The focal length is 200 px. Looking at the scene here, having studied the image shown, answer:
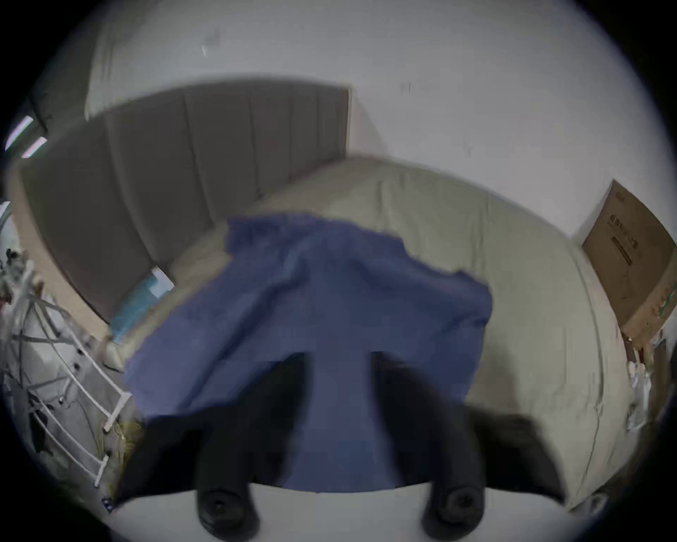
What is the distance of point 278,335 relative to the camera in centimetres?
22.7

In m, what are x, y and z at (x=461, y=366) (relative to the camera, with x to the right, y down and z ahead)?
(0.151, 0.117, 0.201)

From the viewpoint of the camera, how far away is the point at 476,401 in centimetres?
17.0

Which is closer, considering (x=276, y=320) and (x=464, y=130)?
(x=276, y=320)

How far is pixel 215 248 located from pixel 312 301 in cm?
22.8

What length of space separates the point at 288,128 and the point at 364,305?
54.6cm

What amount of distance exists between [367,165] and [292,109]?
34.9cm

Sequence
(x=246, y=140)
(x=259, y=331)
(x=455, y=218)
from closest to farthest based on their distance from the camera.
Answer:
(x=259, y=331)
(x=246, y=140)
(x=455, y=218)

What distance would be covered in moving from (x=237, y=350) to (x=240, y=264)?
140mm

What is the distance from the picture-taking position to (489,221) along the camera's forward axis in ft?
1.532

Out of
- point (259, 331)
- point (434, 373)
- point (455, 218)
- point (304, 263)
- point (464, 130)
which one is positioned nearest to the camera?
point (434, 373)

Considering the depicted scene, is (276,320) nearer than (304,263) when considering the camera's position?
Yes

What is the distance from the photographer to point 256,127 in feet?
1.251

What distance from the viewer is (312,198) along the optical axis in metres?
0.475

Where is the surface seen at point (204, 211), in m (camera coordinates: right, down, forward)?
(-0.292, -0.132, 0.362)

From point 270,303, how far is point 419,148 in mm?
963

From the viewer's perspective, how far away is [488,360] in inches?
8.06

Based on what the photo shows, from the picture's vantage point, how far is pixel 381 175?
62.5cm

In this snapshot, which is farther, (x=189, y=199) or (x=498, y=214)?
(x=498, y=214)

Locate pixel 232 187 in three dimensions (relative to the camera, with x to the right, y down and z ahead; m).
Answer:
(-0.253, -0.201, 0.407)

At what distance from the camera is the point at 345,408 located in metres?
0.167

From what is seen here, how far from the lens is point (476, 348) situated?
0.713 ft

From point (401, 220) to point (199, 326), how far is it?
420 millimetres
